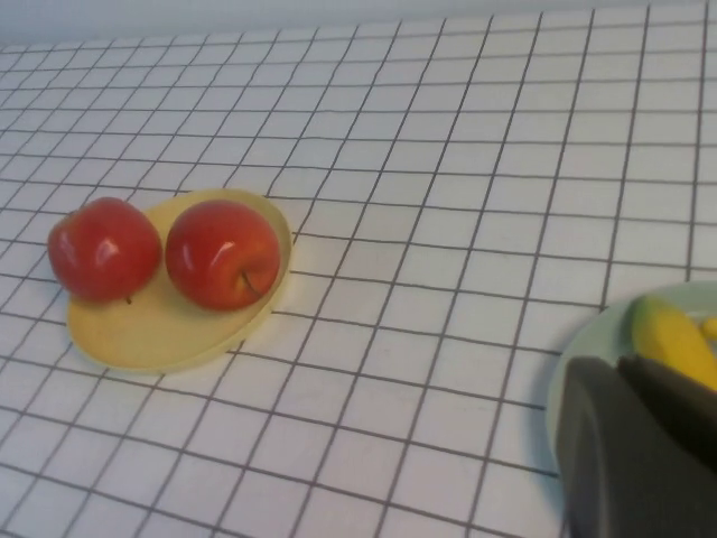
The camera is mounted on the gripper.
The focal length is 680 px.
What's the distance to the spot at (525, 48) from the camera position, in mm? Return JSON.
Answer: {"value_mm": 666}
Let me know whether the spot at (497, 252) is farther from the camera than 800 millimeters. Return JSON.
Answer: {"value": false}
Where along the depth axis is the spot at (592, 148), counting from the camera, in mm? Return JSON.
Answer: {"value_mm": 555}
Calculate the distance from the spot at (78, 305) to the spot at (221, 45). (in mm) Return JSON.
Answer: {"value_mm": 438}
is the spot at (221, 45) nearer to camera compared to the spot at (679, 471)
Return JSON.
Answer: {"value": false}
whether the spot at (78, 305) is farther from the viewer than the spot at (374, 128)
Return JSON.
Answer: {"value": false}
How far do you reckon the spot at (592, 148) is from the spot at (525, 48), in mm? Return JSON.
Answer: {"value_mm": 165}
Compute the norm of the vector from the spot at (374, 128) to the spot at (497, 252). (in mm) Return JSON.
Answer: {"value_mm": 208}
